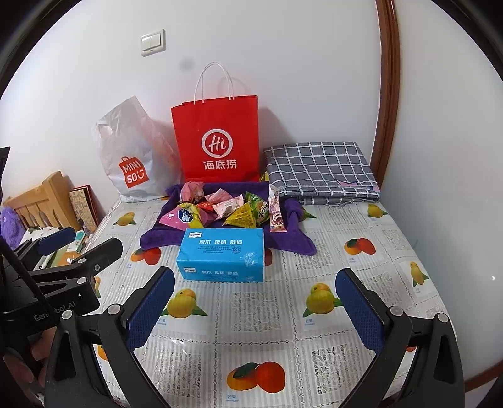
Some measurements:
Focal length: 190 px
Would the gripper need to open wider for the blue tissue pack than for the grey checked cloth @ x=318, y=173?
no

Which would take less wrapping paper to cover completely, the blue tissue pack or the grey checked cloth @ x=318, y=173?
the blue tissue pack

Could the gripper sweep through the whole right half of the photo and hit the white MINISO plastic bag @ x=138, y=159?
no

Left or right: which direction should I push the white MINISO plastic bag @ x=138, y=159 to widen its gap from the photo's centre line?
left

